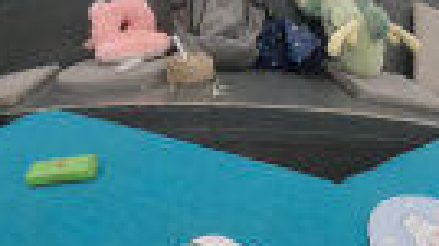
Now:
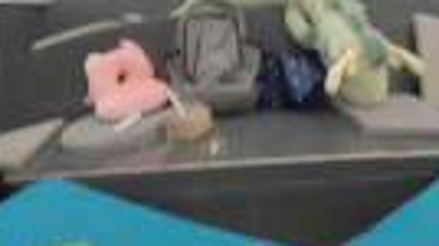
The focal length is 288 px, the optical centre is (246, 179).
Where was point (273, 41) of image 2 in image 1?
[277, 6]
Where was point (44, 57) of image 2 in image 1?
[47, 2]
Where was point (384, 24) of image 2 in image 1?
[386, 5]
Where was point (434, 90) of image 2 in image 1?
[426, 73]
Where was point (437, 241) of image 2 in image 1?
[437, 183]
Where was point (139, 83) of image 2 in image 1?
[141, 32]
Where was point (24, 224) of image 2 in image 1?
[18, 146]
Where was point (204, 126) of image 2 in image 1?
[207, 72]
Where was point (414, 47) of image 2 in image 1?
[411, 30]
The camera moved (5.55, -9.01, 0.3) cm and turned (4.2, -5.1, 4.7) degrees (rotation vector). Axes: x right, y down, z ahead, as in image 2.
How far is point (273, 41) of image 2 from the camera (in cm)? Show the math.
Match in image 1: (277, 6)
Lens distortion: too large to triangulate
Depth by eye ≈ 104.8 cm
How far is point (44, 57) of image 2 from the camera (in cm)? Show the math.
Match in image 1: (47, 2)
Lens distortion: too large to triangulate
Depth by eye ≈ 97.2 cm
